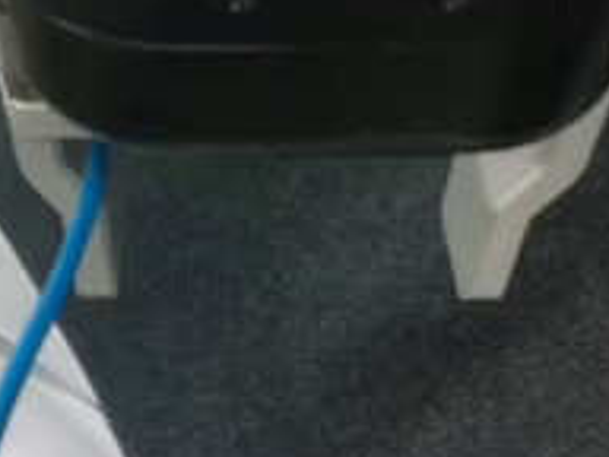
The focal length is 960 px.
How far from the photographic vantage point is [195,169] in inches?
28.99

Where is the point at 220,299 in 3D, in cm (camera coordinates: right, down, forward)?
(-5.8, 5.0, 66.6)

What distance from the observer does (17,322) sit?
1.959 ft

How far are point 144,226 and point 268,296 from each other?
0.421ft

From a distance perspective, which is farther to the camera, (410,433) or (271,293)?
(271,293)

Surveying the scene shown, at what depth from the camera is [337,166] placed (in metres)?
0.696

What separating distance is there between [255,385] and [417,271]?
12.6 cm

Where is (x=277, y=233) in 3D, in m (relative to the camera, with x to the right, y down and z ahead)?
(-0.019, 0.003, 0.685)

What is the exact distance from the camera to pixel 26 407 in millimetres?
514

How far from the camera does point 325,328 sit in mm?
624

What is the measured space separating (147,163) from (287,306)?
186 millimetres

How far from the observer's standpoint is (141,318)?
67.5 centimetres

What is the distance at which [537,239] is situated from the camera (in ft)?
1.924

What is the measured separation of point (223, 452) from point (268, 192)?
0.201 m

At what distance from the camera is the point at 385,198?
2.177 feet

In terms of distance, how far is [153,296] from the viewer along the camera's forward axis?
68.4 centimetres

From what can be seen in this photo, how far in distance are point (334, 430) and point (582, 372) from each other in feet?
0.473

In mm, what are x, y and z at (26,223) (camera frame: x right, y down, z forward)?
(-226, -4, 771)

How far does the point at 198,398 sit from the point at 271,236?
129 mm
